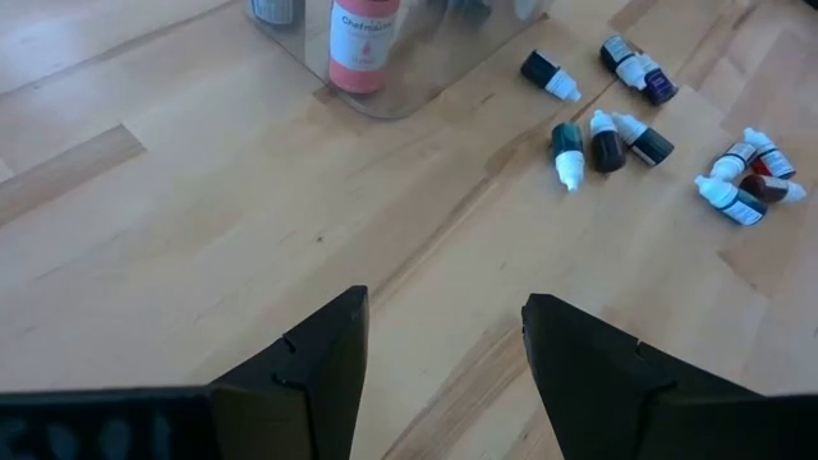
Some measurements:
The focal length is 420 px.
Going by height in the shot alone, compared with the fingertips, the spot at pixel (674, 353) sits lower.
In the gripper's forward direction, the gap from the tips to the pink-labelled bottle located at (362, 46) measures 15 centimeters.
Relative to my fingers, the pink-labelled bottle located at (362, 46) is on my left.
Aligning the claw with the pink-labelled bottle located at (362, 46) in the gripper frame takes 4 centimeters to the left and 8 centimeters up.
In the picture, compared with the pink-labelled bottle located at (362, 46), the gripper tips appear lower.
